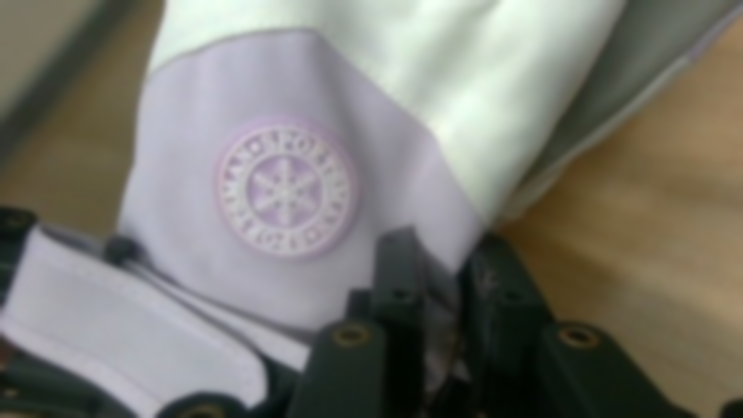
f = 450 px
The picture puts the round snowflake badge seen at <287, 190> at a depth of 9.7 cm.
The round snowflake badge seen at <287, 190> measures 2.9 cm across.
